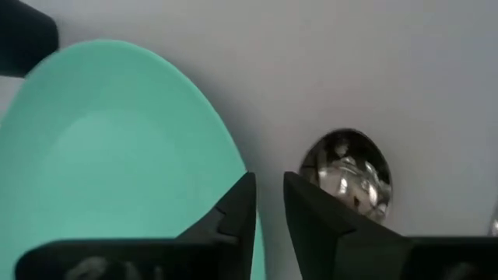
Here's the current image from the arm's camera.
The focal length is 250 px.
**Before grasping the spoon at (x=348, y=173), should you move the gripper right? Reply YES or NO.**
YES.

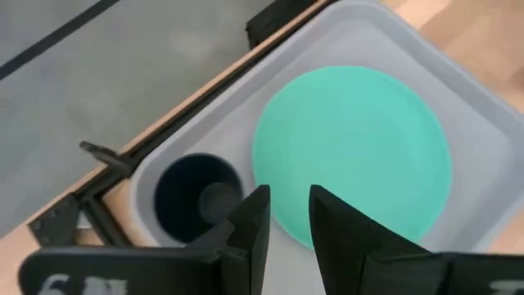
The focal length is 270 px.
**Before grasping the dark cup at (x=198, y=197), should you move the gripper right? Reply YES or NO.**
NO.

